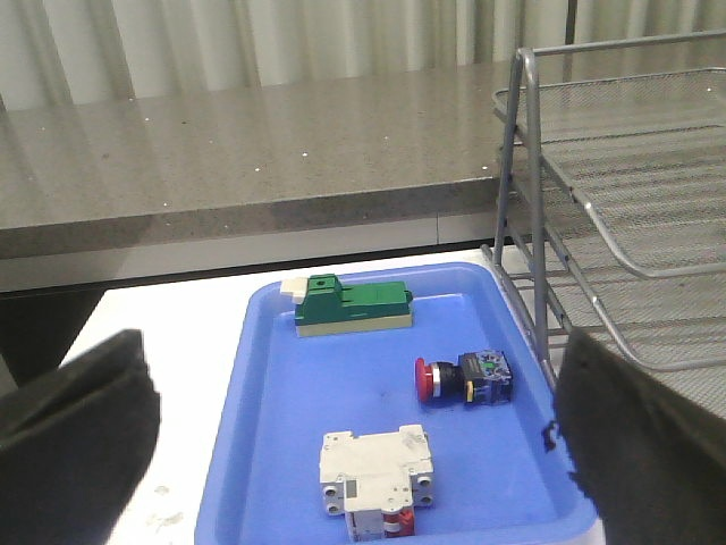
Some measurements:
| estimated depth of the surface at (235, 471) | 412 mm. |
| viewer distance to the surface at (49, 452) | 69 mm. |
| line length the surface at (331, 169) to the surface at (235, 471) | 418 mm. |
